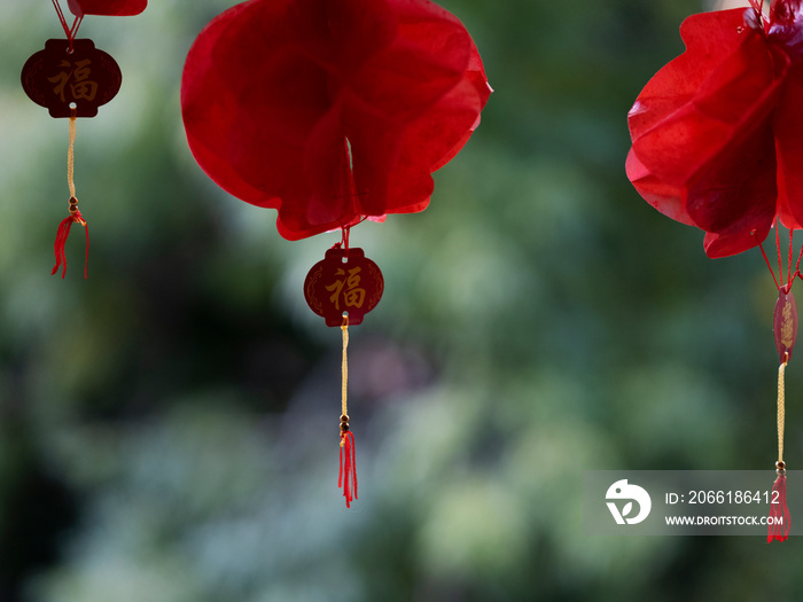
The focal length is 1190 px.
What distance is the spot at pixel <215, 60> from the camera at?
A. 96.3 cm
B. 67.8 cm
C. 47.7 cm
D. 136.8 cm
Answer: C. 47.7 cm
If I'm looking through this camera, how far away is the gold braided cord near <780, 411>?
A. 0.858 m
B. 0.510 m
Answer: B. 0.510 m
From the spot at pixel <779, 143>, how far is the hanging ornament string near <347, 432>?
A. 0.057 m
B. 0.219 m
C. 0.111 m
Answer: B. 0.219 m
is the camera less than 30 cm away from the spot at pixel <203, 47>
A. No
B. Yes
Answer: A. No
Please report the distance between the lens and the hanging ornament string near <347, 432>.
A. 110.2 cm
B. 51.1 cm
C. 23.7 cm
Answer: B. 51.1 cm
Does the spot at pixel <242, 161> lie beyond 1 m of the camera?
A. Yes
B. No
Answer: B. No
